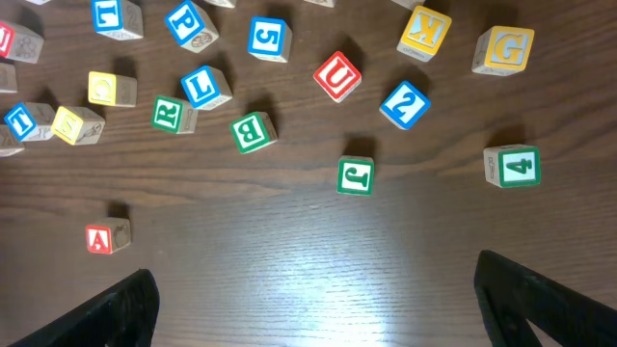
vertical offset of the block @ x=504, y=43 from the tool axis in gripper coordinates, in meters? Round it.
up: 0.06 meters
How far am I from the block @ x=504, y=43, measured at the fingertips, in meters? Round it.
0.25 meters
